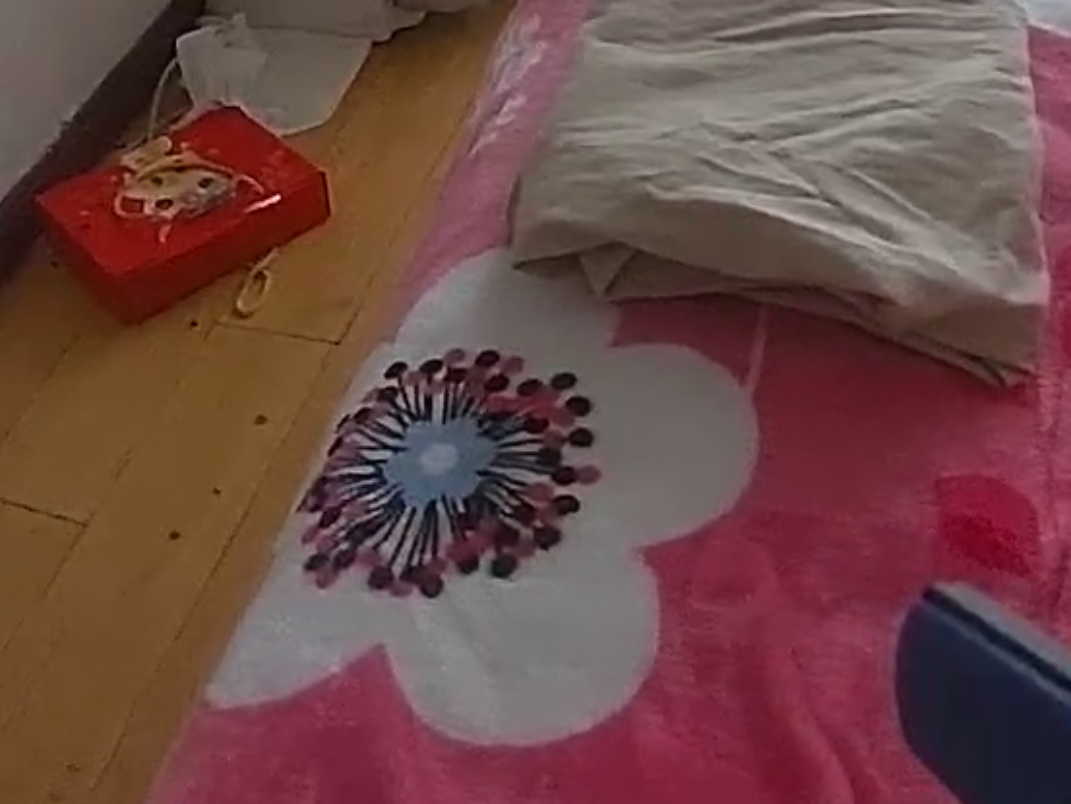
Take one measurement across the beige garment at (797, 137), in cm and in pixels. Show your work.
Physical size ≈ 22.9 cm
Edge pixels: (565, 88), (1039, 188)
Apparent size = √((1039 - 565)² + (188 - 88)²) = 484 px
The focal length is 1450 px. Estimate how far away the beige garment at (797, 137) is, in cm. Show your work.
Distance from the camera = focal length × physical size / apparent size = 1450 × 22.9 / 484 = 68.6 cm
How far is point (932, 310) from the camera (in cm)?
57.5
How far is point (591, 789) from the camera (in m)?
0.454
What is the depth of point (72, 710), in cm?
105.3
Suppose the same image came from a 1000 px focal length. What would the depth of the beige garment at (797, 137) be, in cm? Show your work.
Distance from the camera = focal length × physical size / apparent size = 1000 × 22.9 / 484 = 47.3 cm
